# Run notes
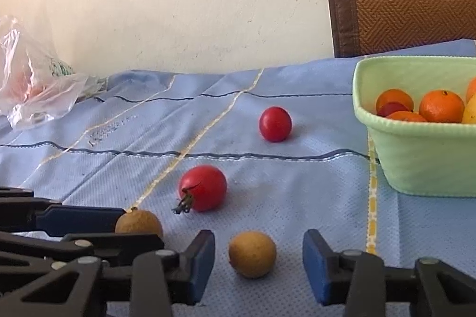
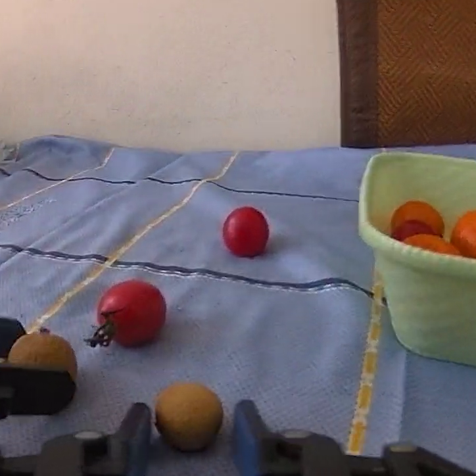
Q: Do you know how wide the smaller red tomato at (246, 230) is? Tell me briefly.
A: The smaller red tomato at (246, 230) has a width of 0.028 meters.
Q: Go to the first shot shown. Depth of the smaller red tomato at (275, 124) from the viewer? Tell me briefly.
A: From the lens, the smaller red tomato at (275, 124) is about 0.289 meters away.
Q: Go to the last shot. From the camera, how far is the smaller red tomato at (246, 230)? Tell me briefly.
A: The z-distance from the camera to the smaller red tomato at (246, 230) is 0.279 meters.
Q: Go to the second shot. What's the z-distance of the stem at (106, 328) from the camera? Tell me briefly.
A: The stem at (106, 328) appears at a camera distance of 0.204 meters.
